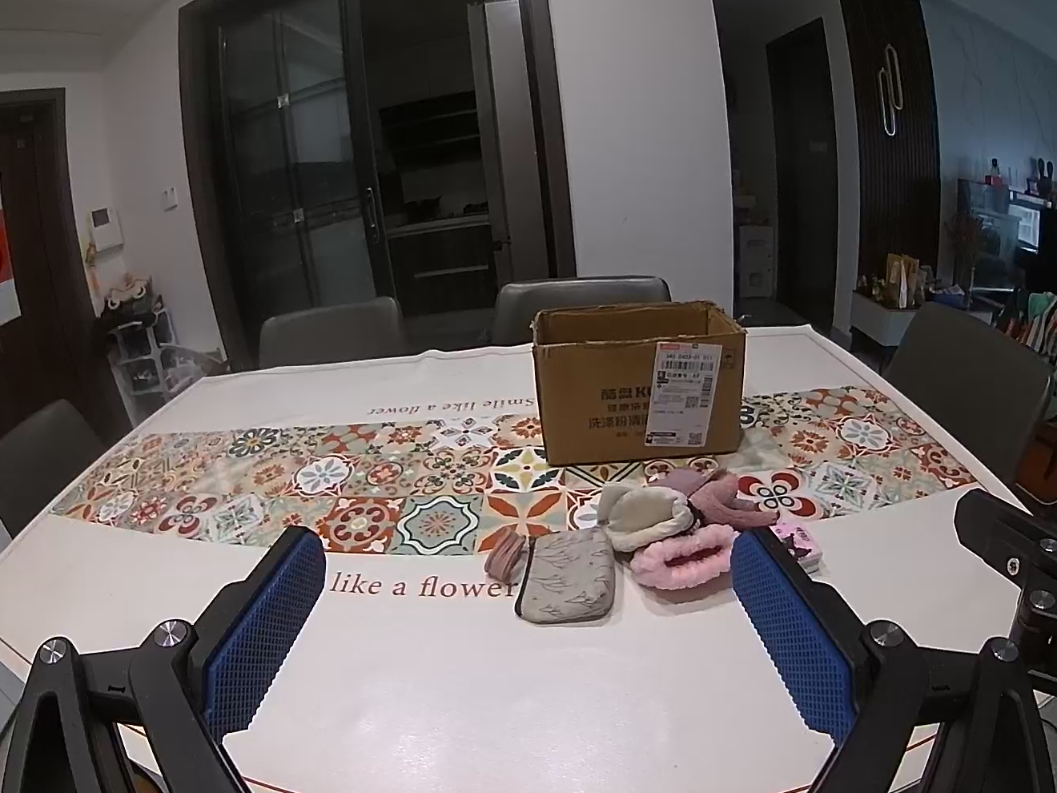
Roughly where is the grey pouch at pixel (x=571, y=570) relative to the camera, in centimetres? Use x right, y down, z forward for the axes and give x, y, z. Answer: (3.7, 15.3, 39.9)
